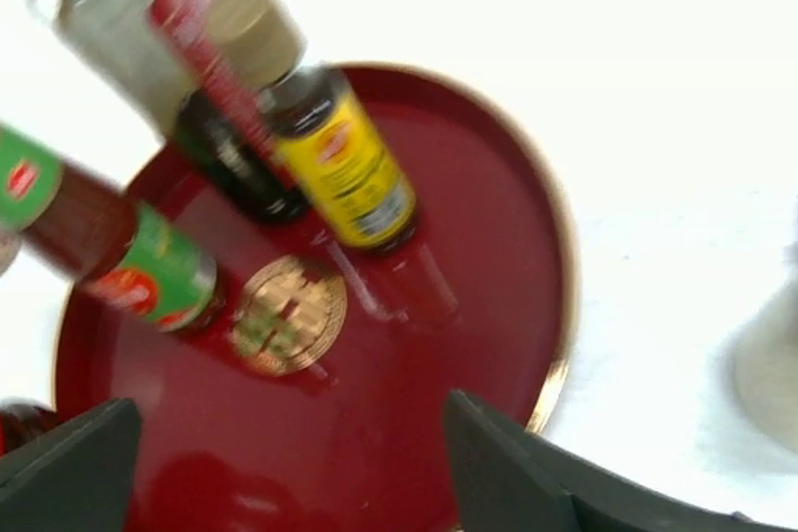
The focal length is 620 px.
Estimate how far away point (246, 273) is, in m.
0.365
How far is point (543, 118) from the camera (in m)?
0.319
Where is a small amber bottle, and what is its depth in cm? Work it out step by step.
Location: (334, 150)
Edge pixels: (276, 138), (352, 92)
Size in the image = √((352 - 276)² + (138 - 92)²) = 89 px
Real size ≈ 3.6 cm
Distance from the camera = focal length · real size / size in the image = 620 · 3.6 / 89 = 25.1 cm
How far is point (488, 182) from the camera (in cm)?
31.5
